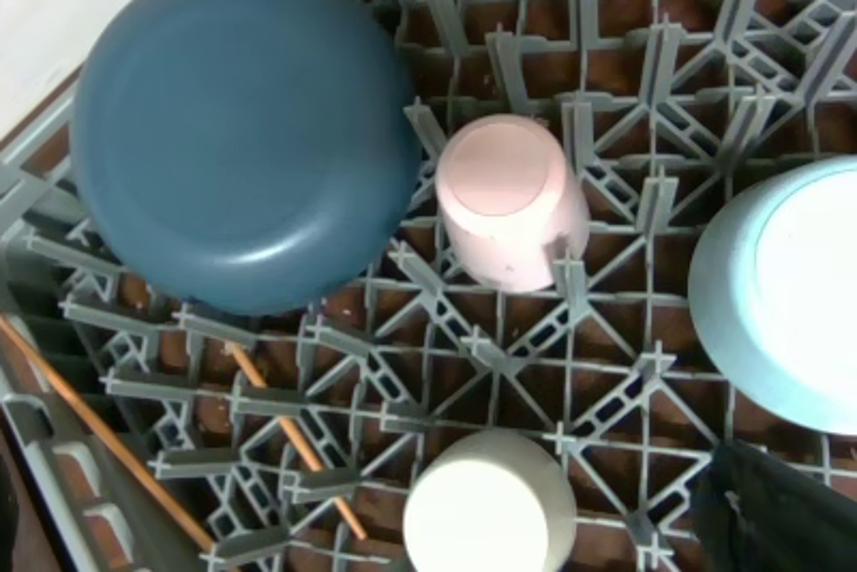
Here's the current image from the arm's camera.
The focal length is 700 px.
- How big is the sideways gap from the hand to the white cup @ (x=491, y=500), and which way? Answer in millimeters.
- right 57 mm
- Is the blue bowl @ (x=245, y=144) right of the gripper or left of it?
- left
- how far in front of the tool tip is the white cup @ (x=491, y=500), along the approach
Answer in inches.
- approximately 5.4 in
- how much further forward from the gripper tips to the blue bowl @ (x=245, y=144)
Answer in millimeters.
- approximately 270 mm
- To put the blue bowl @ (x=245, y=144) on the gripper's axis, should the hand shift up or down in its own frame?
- down
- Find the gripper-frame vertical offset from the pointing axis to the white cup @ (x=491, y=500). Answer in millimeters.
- down 131 mm
